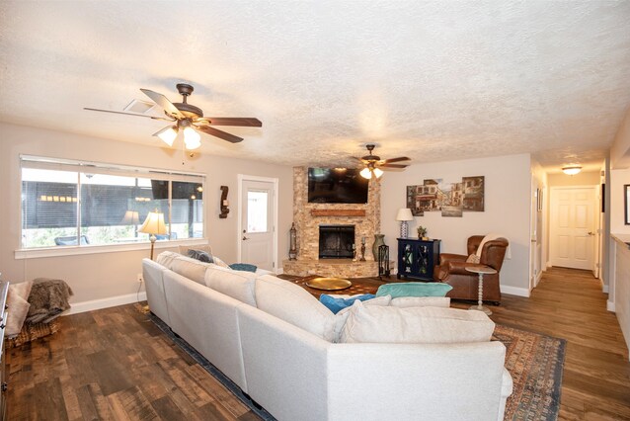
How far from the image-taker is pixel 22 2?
1456 mm

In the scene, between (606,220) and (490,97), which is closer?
(490,97)

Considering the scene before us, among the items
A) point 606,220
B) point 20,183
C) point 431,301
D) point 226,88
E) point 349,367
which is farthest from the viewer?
point 606,220

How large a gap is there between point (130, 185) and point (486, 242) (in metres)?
5.44

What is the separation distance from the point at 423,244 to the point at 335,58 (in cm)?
465

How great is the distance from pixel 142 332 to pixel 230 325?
5.97 feet

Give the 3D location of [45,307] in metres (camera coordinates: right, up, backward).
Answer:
(-2.96, -1.07, -3.28)

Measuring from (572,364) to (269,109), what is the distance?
3702 mm

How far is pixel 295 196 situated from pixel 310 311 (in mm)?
5023

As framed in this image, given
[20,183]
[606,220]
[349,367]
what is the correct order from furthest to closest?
[606,220] → [20,183] → [349,367]

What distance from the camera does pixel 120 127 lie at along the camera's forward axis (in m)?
3.62

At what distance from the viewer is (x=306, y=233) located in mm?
6616

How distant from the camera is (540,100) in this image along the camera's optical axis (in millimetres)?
2582

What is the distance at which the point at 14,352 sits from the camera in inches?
114

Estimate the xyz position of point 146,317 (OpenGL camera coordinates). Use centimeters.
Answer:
(-215, -137, -380)

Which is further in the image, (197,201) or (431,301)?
(197,201)

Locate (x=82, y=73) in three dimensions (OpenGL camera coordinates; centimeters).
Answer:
(-172, 101, -221)

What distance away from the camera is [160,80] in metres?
2.30

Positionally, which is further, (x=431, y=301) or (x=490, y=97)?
(x=490, y=97)

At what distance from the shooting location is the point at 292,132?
12.4 ft

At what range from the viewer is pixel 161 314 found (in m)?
3.42

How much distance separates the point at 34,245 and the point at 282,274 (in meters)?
4.01

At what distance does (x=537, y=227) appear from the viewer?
5858 millimetres
